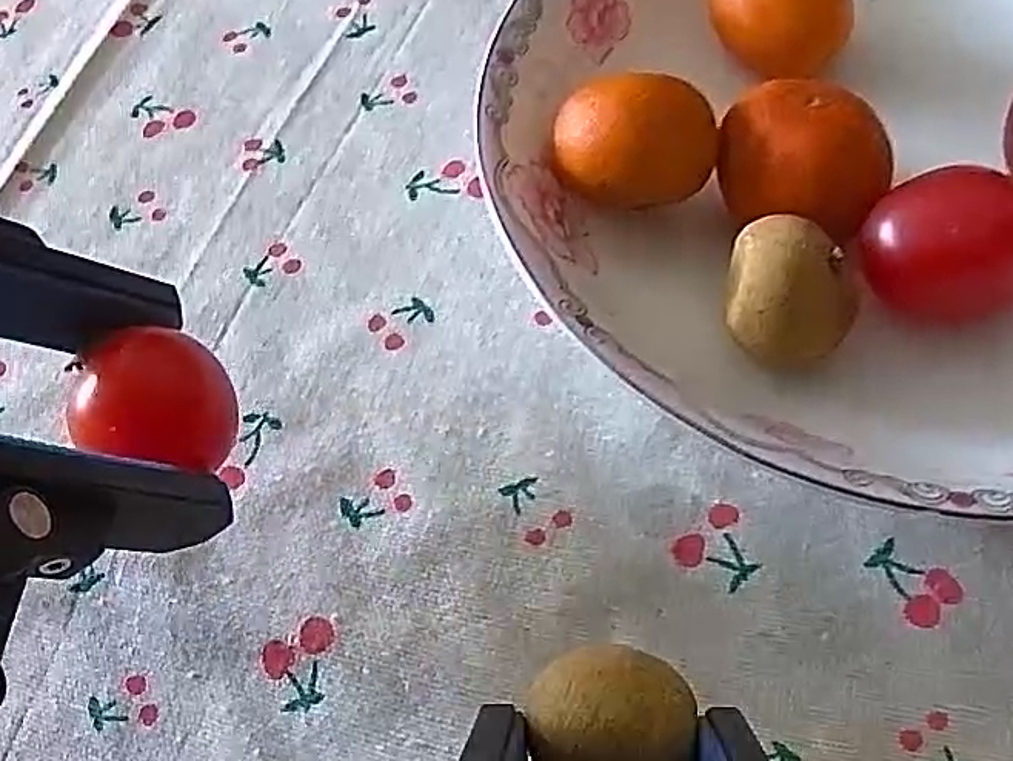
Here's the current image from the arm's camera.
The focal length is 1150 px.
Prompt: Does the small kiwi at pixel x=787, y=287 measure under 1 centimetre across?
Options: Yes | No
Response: No

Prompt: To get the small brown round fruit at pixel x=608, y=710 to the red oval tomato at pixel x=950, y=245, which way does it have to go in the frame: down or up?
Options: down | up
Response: up

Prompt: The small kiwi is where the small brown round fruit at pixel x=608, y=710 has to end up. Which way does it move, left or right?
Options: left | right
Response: right

